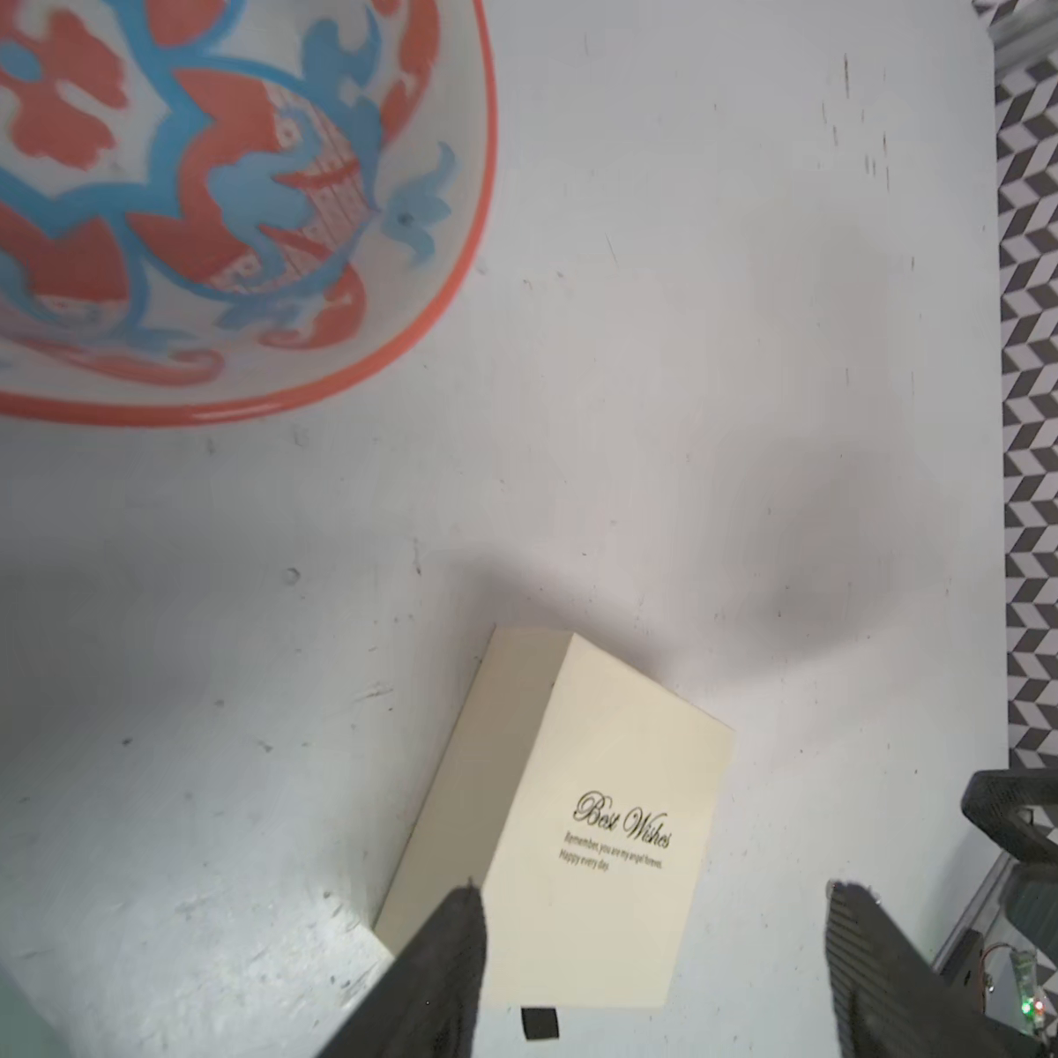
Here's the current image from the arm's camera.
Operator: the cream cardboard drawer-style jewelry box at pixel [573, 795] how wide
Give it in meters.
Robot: About 0.085 meters
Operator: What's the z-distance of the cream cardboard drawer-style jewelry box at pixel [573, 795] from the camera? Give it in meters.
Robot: About 0.151 meters
